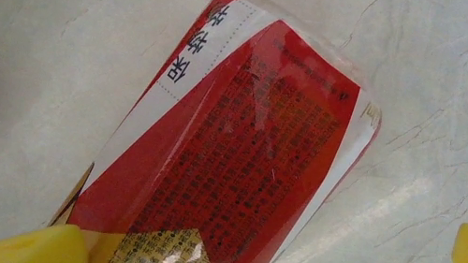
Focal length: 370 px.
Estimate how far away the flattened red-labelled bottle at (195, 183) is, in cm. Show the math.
Real size: about 5.5 cm
Endpoints: (119, 126), (283, 249)
Apparent size = sqrt((283 - 119)^2 + (249 - 126)^2) = 205 px
Depth = focal length * real size / apparent size = 370 * 5.5 / 205 = 9.9 cm
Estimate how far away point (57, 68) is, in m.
0.15
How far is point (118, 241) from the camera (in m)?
0.09
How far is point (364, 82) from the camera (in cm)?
16.5
